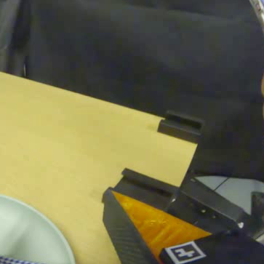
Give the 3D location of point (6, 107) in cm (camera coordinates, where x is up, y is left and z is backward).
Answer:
(5.9, 26.5, -45.4)

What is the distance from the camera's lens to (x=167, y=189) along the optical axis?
28.2cm

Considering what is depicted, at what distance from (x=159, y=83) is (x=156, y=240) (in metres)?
0.96

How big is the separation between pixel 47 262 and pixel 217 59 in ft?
3.13

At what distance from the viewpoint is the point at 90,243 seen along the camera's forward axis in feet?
0.73

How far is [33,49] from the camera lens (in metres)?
1.09

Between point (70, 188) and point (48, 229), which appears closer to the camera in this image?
point (48, 229)

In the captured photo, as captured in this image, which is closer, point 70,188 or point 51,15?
point 70,188

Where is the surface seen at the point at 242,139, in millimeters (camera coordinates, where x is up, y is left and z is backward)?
(-57, -537, -1048)

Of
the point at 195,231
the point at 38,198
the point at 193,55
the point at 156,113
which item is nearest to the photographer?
the point at 195,231

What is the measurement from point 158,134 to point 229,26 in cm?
71.3

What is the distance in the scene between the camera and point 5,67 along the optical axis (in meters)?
0.95

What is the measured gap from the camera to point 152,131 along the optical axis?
1.429 ft

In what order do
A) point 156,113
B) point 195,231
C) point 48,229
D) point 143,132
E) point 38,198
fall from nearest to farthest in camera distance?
1. point 195,231
2. point 48,229
3. point 38,198
4. point 143,132
5. point 156,113

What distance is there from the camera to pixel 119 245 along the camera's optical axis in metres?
0.12

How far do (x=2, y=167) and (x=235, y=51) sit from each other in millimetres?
936

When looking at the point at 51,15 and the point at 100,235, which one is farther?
the point at 51,15

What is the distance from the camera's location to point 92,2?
0.90m

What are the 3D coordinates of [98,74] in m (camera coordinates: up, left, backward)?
(0.304, 0.148, -1.070)

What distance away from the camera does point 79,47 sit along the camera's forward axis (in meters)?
1.02

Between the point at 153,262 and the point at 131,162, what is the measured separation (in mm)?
275

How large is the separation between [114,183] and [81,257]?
0.413ft

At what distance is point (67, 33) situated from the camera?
39.49 inches
